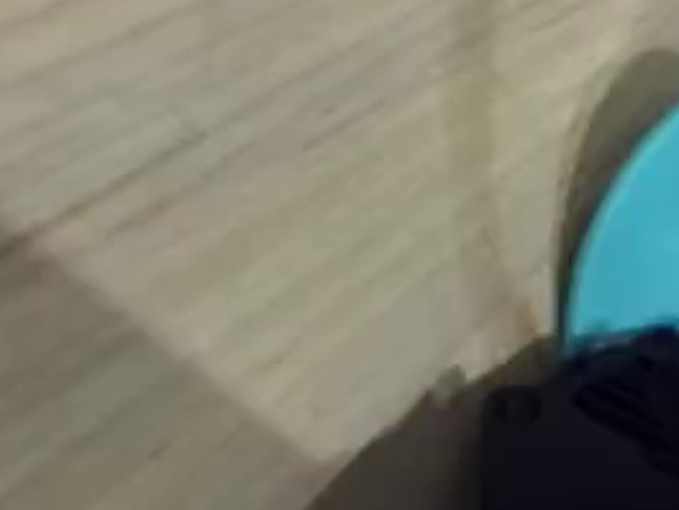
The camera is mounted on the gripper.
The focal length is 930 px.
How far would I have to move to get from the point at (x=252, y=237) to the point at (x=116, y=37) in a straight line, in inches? About 1.2 inches, straight-line.
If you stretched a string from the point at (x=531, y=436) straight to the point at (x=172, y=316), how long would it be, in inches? Just about 2.5 inches.
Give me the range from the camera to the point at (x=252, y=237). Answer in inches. It's about 4.9 inches away.
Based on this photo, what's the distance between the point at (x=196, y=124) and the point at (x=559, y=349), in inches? I get 3.6 inches.
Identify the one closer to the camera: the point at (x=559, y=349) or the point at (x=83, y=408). The point at (x=83, y=408), it seems.
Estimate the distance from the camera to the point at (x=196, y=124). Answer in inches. Depth: 4.6 inches.
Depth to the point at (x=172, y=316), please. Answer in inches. 4.6 inches or so.
